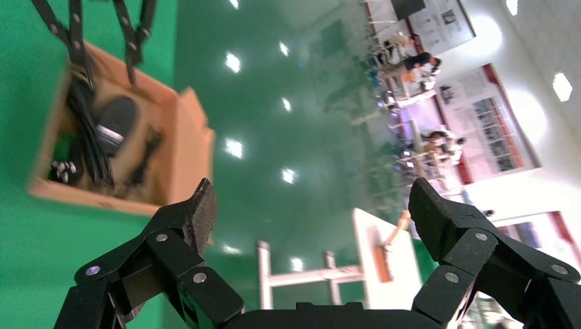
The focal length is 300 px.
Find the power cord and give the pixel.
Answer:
(89,137)

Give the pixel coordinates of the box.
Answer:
(186, 157)

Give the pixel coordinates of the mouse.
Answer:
(113, 120)

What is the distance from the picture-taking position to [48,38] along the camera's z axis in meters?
0.443

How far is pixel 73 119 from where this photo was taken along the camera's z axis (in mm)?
437
